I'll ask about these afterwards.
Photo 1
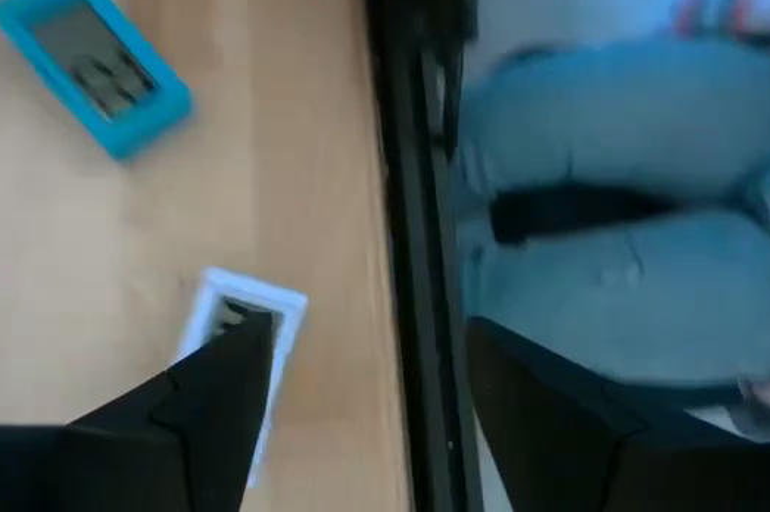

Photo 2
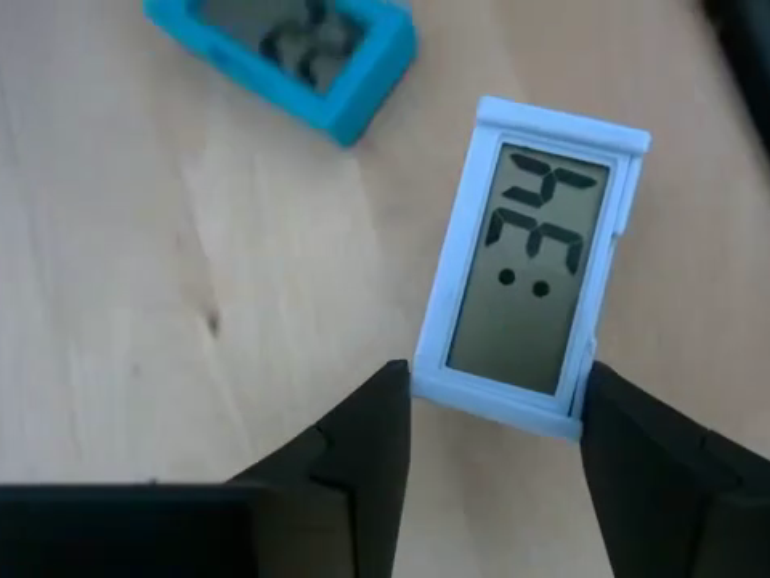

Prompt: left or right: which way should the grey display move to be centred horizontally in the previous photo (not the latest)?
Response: right

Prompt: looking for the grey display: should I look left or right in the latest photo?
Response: right

